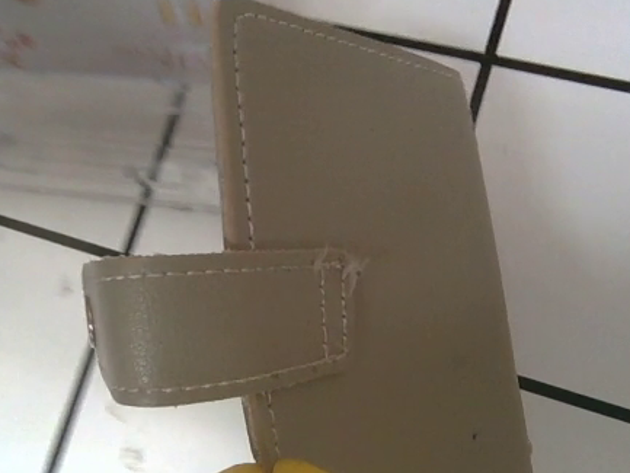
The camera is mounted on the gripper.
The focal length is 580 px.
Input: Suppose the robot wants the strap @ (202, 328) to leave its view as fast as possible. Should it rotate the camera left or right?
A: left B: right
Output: B
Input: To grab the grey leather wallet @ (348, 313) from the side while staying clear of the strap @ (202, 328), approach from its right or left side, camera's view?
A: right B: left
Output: A
